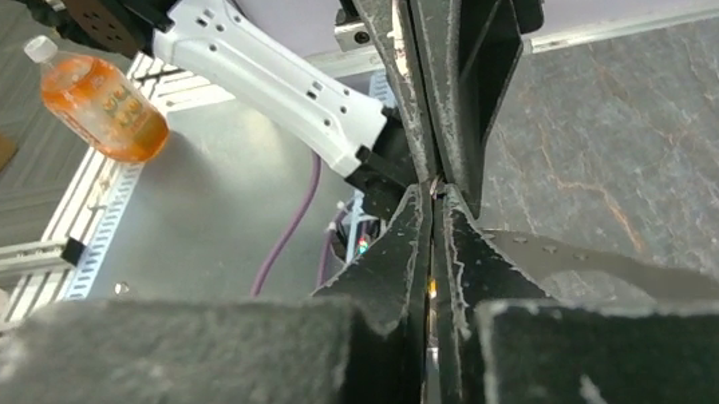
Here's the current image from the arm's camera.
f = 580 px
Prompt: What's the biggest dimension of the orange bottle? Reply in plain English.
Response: I make the orange bottle about 0.204 m.

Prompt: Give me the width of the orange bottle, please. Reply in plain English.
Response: It's about 0.093 m across.

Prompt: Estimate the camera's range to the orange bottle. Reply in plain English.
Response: I'd say 0.714 m.

